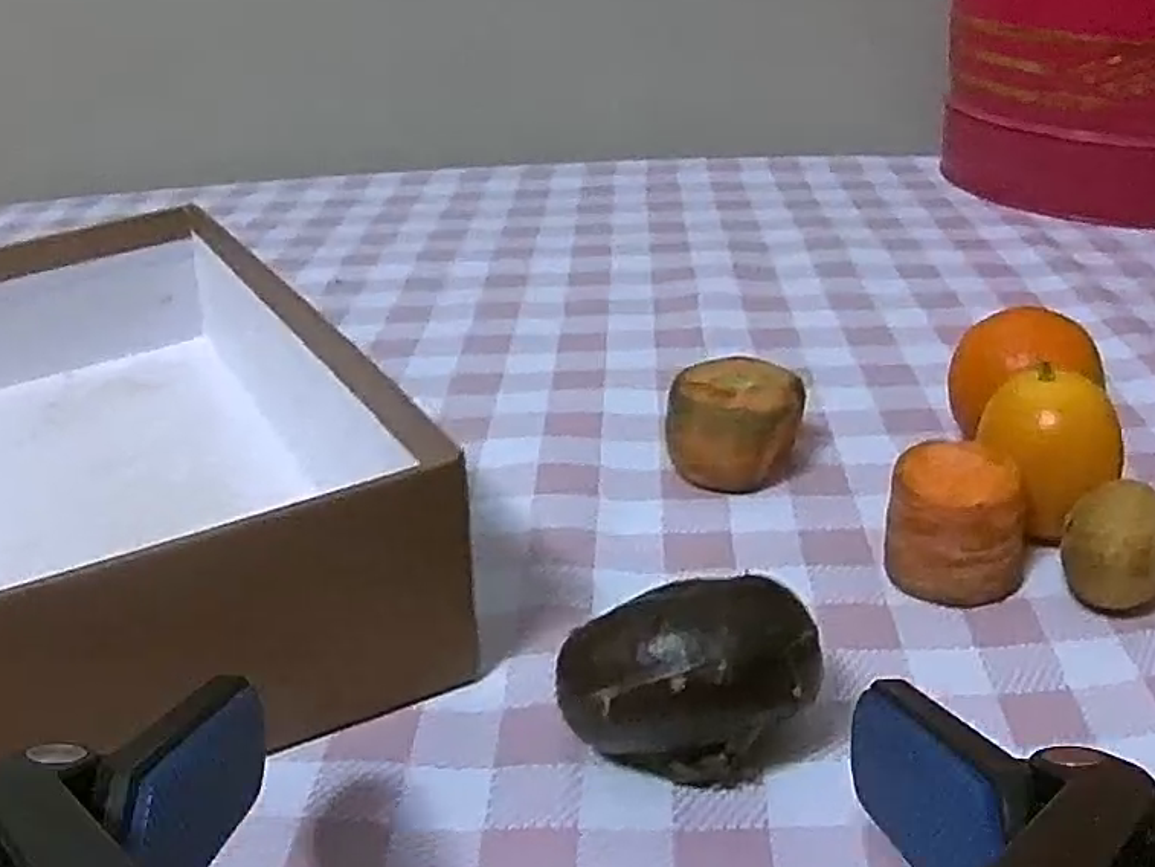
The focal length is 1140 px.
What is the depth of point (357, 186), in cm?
53.5
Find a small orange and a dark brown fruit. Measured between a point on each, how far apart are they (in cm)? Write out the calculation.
Small orange: pixel (1038, 341), depth ≈ 24.8 cm
Dark brown fruit: pixel (691, 672), depth ≈ 16.7 cm
Gap across the image ≈ 10.7 cm
Depth gap = 24.8 - 16.7 = 8.1 cm
Straight-line distance = √(gap across the image² + depth gap²) = √(10.7² + 8.1²) = 13.4 cm
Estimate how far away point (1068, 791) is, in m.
0.092
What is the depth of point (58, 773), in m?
0.097
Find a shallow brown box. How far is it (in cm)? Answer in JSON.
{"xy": [148, 472], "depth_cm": 28.2}
